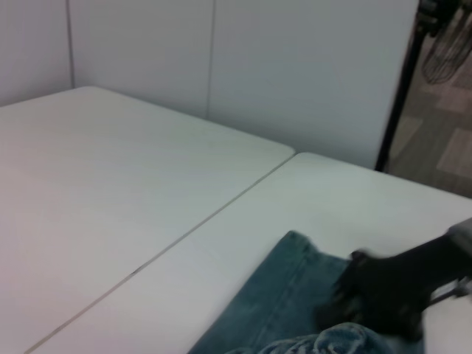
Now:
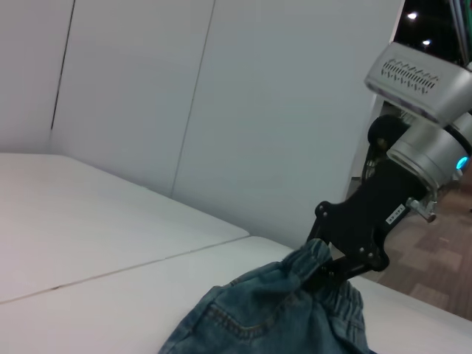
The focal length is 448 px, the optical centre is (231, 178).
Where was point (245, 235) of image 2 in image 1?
[291, 154]
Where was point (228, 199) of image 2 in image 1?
[267, 114]
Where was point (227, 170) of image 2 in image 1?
[262, 84]
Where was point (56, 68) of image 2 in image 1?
out of view
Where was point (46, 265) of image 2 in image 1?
[119, 245]
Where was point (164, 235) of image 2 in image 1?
[214, 176]
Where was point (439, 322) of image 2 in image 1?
out of view
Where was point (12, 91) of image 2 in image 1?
[23, 31]
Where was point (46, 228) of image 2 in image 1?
[105, 196]
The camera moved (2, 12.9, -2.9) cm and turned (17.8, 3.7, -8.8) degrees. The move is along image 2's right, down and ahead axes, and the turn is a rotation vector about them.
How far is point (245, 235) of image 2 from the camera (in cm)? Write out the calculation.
Same point in image 1: (291, 154)
Lens distortion: small
With the camera's turn undone = (291, 154) rotated by (-17.8, -3.7, 8.8) degrees = (255, 303)
Shift in y = 303 − 235 = 68 px
Pixels from centre = 303 − 178 = 125 px
Depth = (focal length × move down − pixels from centre × move ahead) ÷ shift = (448 × 12.9 − 125 × (-2.9)) ÷ 68 = (5779.2 − (-362.5)) ÷ 68 = 6141.7 ÷ 68 = 90.3 cm
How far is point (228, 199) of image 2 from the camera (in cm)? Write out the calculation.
Same point in image 1: (267, 114)
Lens distortion: small
With the camera's turn undone = (267, 114) rotated by (-17.8, -3.7, 8.8) degrees = (237, 258)
Shift in y = 258 − 199 = 59 px
Pixels from centre = 258 − 178 = 80 px
Depth = (focal length × move down − pixels from centre × move ahead) ÷ shift = (448 × 12.9 − 80 × (-2.9)) ÷ 59 = (5779.2 − (-232)) ÷ 59 = 6011.2 ÷ 59 = 101.9 cm
